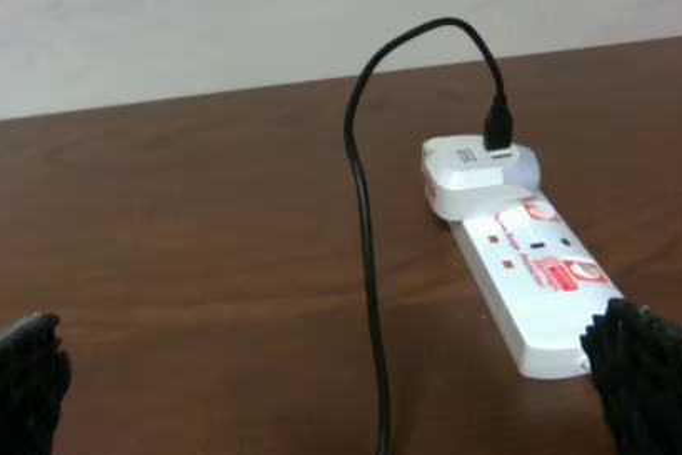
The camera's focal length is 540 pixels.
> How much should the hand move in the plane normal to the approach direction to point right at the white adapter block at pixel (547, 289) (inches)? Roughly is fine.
You'd move 5 in to the right and 4 in down.
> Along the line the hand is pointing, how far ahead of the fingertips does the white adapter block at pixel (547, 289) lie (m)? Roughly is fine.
Looks like 0.16 m.
